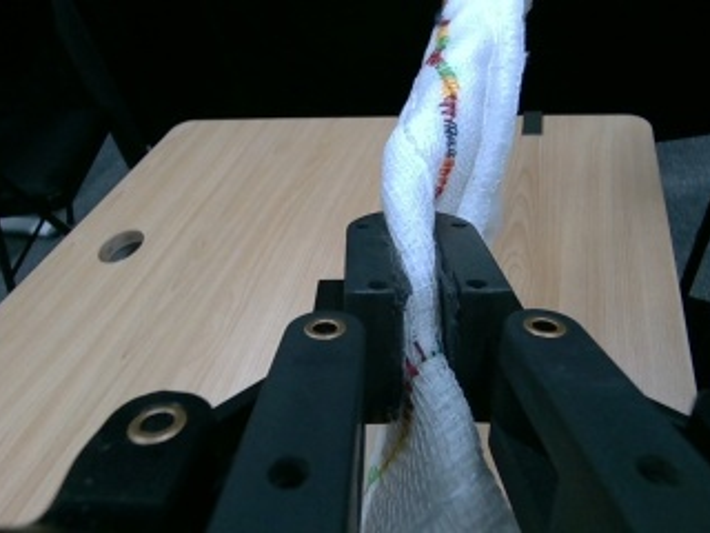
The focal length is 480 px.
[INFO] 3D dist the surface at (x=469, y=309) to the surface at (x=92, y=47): 113.8cm
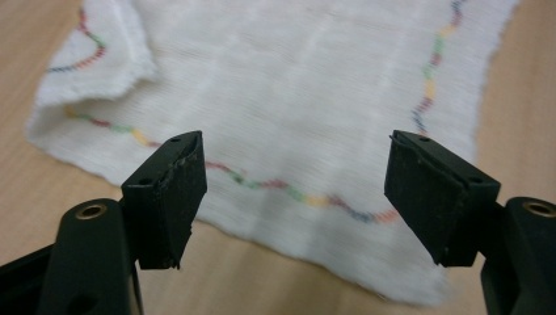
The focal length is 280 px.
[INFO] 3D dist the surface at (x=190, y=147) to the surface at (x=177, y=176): 1.6cm
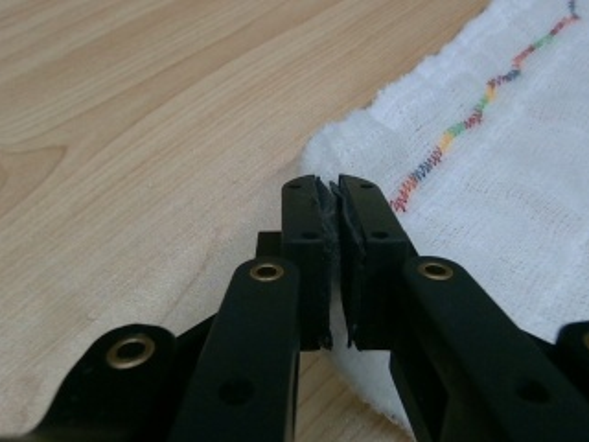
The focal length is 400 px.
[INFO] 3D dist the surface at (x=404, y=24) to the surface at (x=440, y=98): 4.8cm
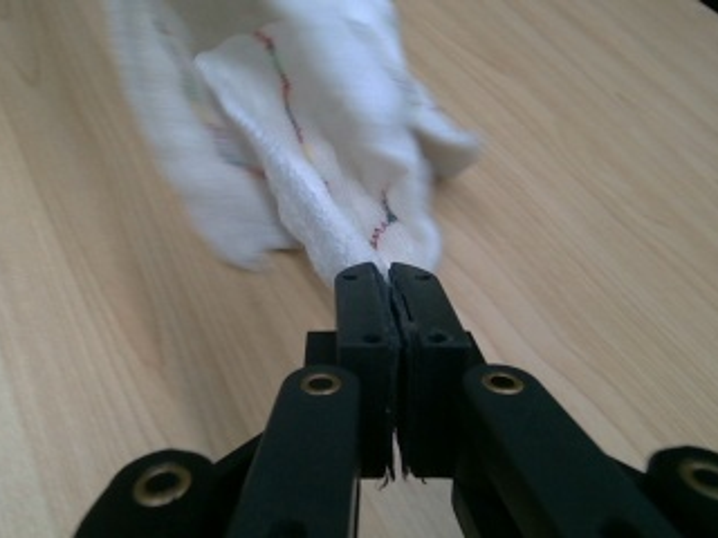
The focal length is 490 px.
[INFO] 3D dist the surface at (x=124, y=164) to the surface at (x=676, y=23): 40.0cm
